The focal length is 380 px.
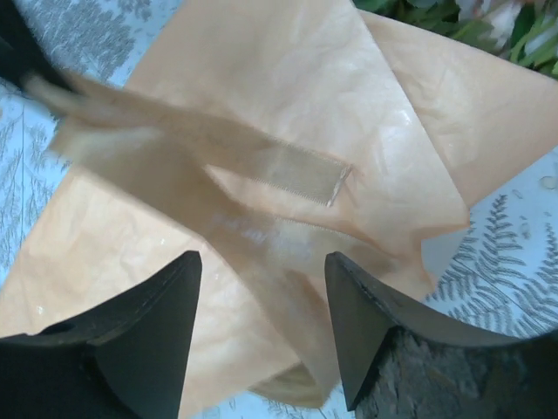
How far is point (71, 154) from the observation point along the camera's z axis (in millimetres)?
130

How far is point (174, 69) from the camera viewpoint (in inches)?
8.61

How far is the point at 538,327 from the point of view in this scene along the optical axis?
8.40 inches

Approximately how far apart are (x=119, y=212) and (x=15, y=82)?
0.400 ft

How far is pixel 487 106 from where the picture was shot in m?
0.20

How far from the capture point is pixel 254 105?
206 millimetres

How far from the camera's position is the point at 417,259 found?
18.9 centimetres

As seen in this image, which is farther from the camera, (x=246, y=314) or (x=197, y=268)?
(x=246, y=314)

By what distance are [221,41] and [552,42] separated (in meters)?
0.19

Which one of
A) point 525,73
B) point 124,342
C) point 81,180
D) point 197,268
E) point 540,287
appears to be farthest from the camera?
point 81,180

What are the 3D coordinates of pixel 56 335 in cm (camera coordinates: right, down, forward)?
(-4.0, 2.3, 6.5)

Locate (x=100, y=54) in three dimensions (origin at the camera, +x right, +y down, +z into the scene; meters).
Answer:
(-0.163, -0.141, 0.337)

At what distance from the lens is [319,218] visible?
212 mm

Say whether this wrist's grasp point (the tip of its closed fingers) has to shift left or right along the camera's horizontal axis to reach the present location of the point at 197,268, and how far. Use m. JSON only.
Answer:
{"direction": "left", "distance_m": 0.024}

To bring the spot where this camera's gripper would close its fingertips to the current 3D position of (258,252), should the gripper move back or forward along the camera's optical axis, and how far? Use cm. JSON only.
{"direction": "forward", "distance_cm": 6.3}

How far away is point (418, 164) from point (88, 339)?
16.7 cm

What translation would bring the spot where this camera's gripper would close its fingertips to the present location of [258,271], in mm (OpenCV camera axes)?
(-5, 14, 62)

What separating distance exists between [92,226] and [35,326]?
0.08 m

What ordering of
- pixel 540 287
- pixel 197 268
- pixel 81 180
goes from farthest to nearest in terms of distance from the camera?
pixel 81 180, pixel 540 287, pixel 197 268

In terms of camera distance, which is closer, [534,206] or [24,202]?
[534,206]

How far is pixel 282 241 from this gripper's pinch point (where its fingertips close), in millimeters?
65

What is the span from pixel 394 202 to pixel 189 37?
14.8 centimetres

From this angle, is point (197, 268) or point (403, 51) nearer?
point (197, 268)

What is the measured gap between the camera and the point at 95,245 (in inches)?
9.25

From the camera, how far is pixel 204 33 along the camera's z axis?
21.0cm

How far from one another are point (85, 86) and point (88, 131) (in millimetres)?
32

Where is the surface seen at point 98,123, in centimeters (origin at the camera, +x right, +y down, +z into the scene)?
(-6.7, -3.2, 13.6)
